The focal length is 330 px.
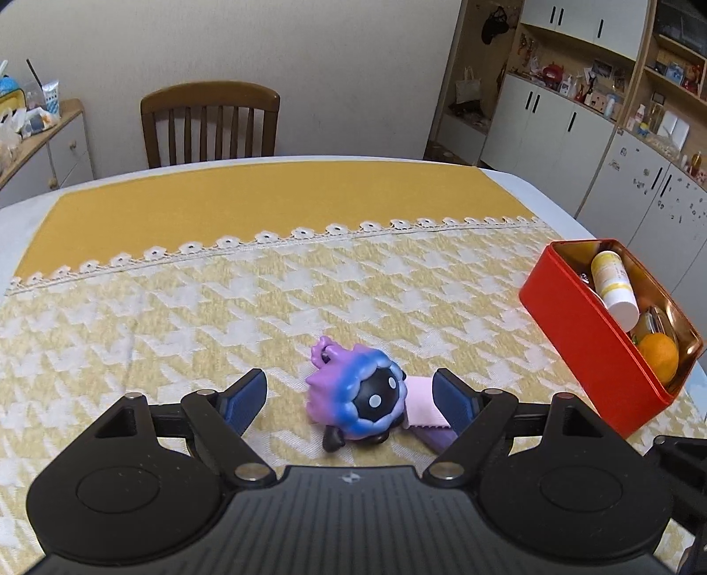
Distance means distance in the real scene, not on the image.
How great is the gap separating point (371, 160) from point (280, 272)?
278 millimetres

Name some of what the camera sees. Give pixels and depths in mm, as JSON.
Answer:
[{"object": "tablecloth", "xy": [177, 310], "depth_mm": 218}, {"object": "bottle", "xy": [614, 288], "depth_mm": 259}, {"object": "toy", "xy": [360, 400], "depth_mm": 149}, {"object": "red tin", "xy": [588, 350], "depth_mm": 215}]

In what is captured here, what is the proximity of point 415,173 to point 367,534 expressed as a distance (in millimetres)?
470

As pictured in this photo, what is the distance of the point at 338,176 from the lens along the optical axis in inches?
15.81

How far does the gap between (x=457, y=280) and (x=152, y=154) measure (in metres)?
0.998

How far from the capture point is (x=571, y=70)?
160.2cm

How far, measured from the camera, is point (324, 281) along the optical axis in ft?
0.862

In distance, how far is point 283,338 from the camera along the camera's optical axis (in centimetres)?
21.8

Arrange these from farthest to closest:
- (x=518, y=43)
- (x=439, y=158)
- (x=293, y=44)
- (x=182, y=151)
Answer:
(x=439, y=158) → (x=518, y=43) → (x=182, y=151) → (x=293, y=44)

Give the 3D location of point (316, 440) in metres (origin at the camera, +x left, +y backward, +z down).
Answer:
(0.019, -0.171, 0.081)

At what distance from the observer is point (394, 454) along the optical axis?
171 millimetres

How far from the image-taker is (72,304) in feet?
0.652

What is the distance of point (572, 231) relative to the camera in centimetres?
44.0

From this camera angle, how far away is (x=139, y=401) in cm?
8.6

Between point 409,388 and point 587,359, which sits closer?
point 409,388

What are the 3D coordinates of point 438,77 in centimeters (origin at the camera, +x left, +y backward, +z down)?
(-33.9, -104.1, -83.7)

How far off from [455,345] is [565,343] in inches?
4.16

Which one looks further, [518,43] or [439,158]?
[439,158]
